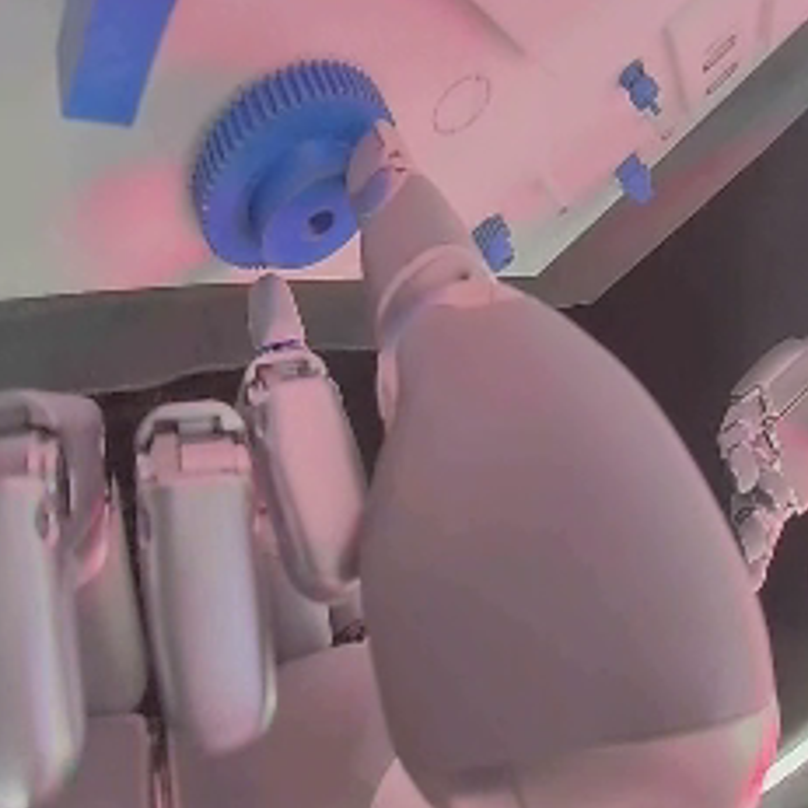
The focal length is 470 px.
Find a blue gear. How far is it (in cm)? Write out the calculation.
Location: (267, 183)
Edge pixels: (251, 267), (318, 61)
Size in the image = sqrt((318 - 251)^2 + (267 - 61)^2) = 217 px
True size: about 5.4 cm
Distance = focal length * true size / size in the image = 470 * 5.4 / 217 = 11.7 cm
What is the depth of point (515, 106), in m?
0.17
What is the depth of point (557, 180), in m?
0.26
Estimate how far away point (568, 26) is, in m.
0.13
